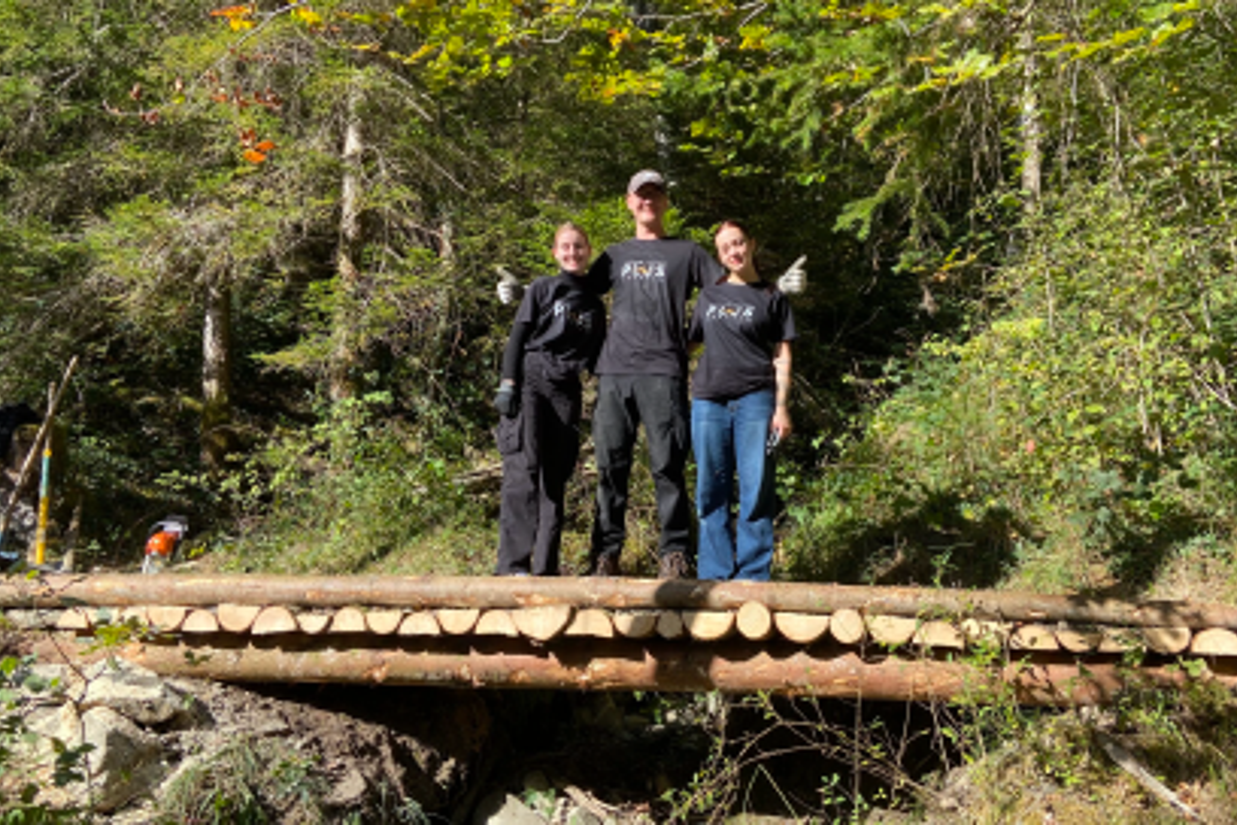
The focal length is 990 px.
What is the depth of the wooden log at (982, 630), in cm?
457.4
